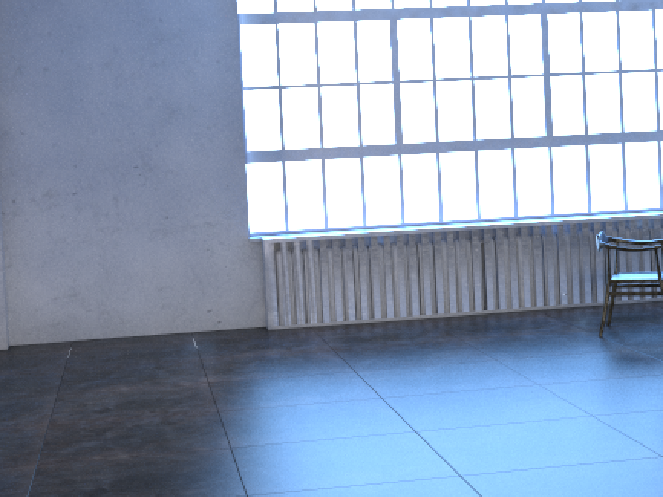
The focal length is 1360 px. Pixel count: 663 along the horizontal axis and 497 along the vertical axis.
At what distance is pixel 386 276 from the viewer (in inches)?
509

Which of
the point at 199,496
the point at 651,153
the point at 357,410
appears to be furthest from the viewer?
the point at 651,153

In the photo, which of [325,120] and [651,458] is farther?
[325,120]

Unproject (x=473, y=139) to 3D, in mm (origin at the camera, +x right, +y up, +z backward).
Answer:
(1403, 1072, -13297)

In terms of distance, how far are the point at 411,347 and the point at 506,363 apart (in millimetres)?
1182

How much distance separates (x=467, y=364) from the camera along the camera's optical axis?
1032 cm

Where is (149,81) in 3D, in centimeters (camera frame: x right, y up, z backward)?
(-171, 157, -1269)

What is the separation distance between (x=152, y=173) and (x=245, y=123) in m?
1.02

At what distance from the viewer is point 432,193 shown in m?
13.3

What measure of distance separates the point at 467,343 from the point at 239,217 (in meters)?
2.76

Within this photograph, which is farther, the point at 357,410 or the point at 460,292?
the point at 460,292

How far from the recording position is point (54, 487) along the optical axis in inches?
287

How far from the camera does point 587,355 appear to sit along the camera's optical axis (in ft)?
34.3

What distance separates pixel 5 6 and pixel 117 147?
1641 millimetres

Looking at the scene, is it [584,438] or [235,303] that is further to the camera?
[235,303]

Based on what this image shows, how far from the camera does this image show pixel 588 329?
11747 millimetres

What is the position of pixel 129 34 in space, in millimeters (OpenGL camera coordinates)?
(-1889, 2004, -12625)

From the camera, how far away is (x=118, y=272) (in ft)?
41.9

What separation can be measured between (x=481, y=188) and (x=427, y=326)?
5.56 feet

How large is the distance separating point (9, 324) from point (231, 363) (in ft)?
9.03

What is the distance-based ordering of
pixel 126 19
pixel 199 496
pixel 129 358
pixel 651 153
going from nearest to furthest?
pixel 199 496 < pixel 129 358 < pixel 126 19 < pixel 651 153

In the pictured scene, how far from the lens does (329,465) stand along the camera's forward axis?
7415mm

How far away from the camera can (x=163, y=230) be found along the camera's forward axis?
42.0ft
